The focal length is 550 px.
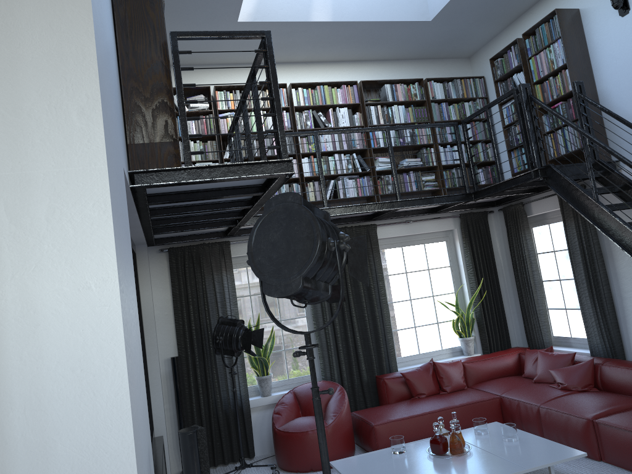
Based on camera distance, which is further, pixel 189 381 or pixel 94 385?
pixel 189 381

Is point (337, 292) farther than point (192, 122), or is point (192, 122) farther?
point (192, 122)

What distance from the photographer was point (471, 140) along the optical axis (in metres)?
7.02

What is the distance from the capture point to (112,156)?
73.6 inches

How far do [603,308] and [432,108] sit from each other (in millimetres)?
3072

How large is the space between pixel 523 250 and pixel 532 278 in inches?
14.0

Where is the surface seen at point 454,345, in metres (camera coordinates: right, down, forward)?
(1.77, 1.67, 6.98)

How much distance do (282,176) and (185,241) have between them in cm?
308

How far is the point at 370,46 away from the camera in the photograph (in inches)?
264

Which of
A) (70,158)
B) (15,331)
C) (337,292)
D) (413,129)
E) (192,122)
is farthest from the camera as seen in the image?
(413,129)

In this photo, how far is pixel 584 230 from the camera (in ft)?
18.7

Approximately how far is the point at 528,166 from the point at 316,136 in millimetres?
2127

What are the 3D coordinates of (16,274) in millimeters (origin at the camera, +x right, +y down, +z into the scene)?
(-828, 164, 1514)

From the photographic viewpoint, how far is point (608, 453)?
14.3ft

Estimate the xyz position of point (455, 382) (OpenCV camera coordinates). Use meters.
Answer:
(1.55, 1.85, 6.05)

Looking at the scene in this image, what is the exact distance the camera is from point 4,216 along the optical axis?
153 cm

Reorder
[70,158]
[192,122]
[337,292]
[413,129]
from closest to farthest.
[70,158], [337,292], [192,122], [413,129]

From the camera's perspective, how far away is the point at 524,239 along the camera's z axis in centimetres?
665

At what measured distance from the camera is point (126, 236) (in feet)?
7.21

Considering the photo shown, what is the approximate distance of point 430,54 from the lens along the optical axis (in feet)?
23.7

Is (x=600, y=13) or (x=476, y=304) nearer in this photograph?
(x=600, y=13)

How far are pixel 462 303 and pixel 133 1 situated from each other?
5.41 m

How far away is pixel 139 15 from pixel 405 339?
497cm
